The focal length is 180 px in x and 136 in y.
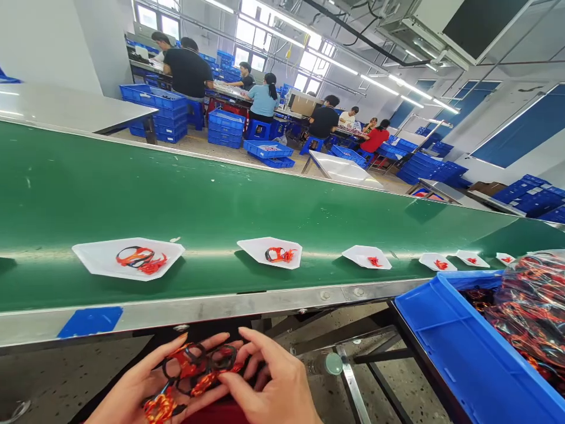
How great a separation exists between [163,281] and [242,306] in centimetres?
13.7

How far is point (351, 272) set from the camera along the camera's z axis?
0.390 m

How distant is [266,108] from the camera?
2.401 meters

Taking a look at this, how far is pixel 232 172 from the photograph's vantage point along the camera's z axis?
64.0cm

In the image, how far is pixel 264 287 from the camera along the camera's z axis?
329 millimetres

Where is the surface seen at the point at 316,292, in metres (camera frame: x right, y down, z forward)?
(0.064, 0.198, 0.332)

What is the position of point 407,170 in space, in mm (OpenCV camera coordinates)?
(2754, -1207, 3725)

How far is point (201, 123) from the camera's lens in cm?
267.4

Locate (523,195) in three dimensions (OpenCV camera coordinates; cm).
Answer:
(719.8, -63.6, 457.2)

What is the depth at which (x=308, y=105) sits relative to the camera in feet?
8.757

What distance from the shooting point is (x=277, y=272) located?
0.350 m

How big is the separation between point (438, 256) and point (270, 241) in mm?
532

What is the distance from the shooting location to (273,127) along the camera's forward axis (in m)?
3.143

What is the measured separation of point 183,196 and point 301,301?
1.319ft

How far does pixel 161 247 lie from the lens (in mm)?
322
